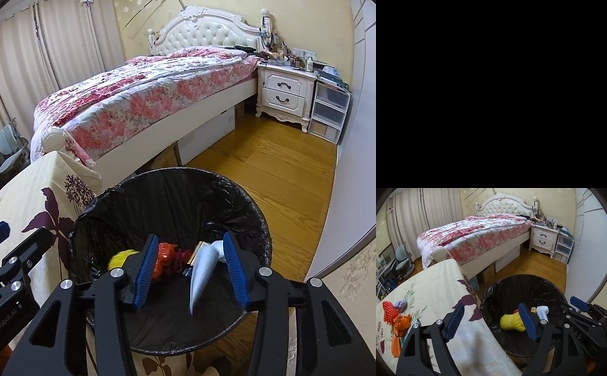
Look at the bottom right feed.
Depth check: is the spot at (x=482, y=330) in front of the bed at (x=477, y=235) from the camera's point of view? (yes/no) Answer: yes
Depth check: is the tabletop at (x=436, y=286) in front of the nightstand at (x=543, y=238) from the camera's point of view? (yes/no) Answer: yes
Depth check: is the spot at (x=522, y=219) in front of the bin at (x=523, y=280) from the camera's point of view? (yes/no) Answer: no
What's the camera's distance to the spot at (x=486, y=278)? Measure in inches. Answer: From where the picture was taken, the spot at (x=486, y=278) is about 41.6 inches away.
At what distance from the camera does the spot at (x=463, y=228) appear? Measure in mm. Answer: The spot at (x=463, y=228) is at a depth of 752 millimeters.
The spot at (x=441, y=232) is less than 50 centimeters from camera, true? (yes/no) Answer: no
